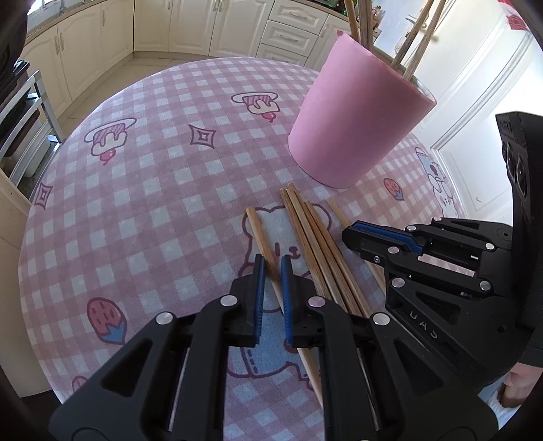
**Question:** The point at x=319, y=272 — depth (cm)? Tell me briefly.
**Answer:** 13.1 centimetres from the camera.

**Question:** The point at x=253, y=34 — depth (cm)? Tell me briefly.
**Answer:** 120.2 centimetres from the camera.

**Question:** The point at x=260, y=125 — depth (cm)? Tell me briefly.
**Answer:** 18.4 centimetres from the camera.

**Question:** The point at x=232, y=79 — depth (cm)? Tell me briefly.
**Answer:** 21.0 centimetres from the camera.

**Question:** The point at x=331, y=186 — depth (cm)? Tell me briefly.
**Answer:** 17.4 centimetres from the camera.

